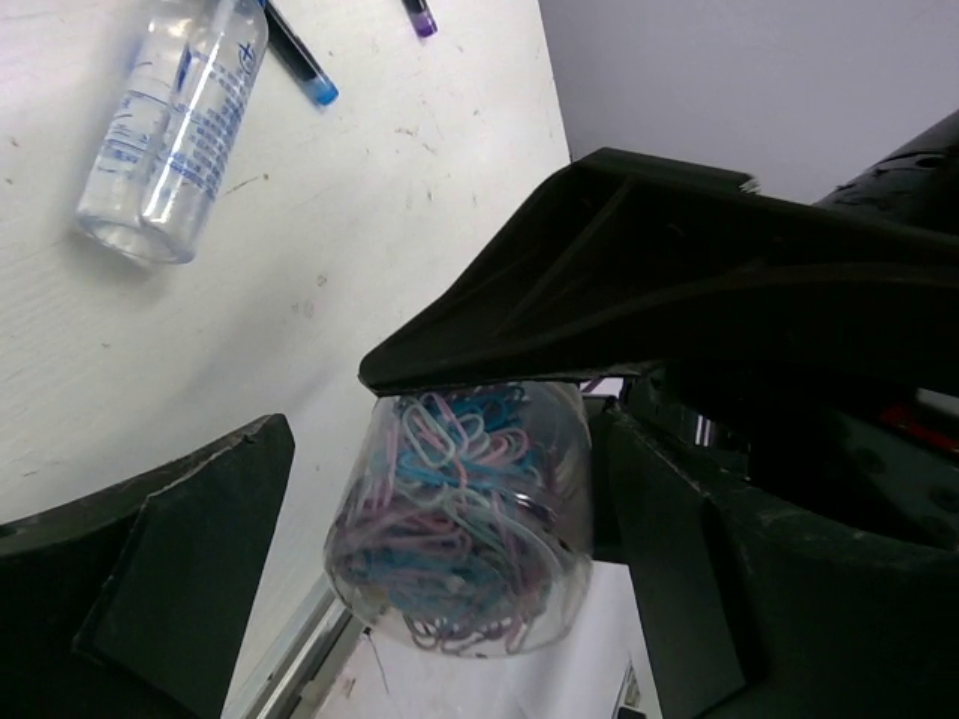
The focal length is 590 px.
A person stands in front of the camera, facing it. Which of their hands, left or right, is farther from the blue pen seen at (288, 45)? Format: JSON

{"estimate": "left"}

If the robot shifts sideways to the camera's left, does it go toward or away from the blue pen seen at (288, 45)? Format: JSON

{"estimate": "toward"}

